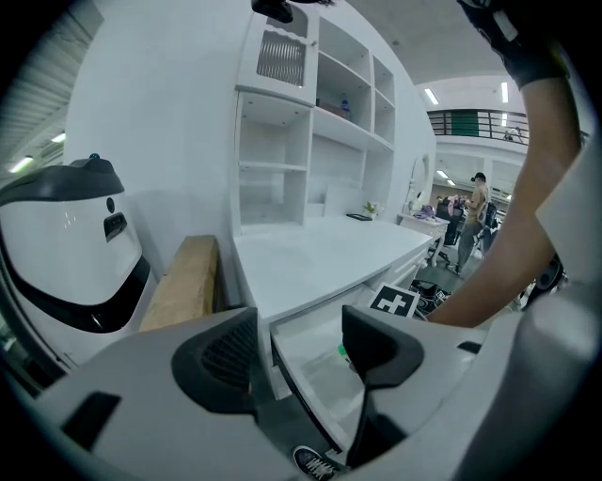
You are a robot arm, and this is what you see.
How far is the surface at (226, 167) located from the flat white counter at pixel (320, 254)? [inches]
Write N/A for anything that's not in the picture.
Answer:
25.4 inches.
